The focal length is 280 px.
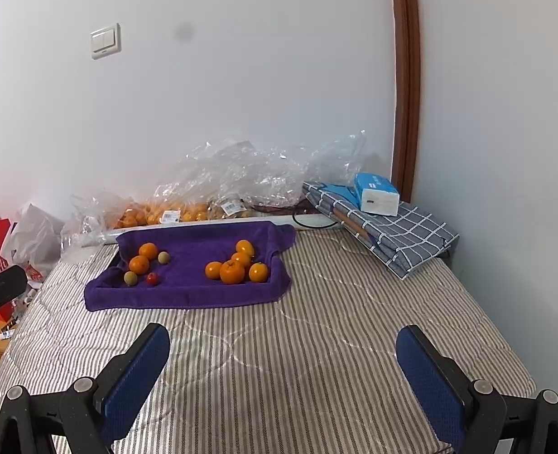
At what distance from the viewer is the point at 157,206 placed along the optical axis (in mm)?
691

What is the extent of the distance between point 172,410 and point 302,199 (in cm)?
49.3

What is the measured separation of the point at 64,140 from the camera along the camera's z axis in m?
0.611

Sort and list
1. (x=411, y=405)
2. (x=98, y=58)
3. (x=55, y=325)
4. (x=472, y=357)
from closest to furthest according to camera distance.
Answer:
1. (x=411, y=405)
2. (x=472, y=357)
3. (x=55, y=325)
4. (x=98, y=58)

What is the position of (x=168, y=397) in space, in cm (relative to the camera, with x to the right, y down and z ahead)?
(-14.2, 21.2, 28.5)

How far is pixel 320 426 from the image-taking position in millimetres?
252

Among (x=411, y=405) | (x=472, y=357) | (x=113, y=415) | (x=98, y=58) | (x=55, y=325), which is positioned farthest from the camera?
(x=98, y=58)

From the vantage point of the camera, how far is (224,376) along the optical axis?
315mm

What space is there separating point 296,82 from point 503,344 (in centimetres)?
72.7

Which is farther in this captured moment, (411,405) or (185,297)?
(185,297)

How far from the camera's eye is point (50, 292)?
0.451 metres

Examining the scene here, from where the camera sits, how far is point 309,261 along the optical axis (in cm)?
53.1

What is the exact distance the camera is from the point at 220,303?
423mm

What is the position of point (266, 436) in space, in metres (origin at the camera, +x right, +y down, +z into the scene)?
(-0.015, 0.230, 0.244)

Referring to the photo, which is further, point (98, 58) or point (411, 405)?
point (98, 58)

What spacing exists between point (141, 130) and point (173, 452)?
28.15 inches

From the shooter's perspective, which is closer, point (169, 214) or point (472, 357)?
point (472, 357)

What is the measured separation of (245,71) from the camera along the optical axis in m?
0.627

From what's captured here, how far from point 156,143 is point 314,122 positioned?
426 millimetres

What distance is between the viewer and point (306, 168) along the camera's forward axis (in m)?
0.681

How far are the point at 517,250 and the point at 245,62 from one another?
2.416 feet

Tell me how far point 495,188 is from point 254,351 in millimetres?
534

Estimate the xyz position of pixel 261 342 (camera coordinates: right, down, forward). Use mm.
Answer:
(-25, 160, 366)
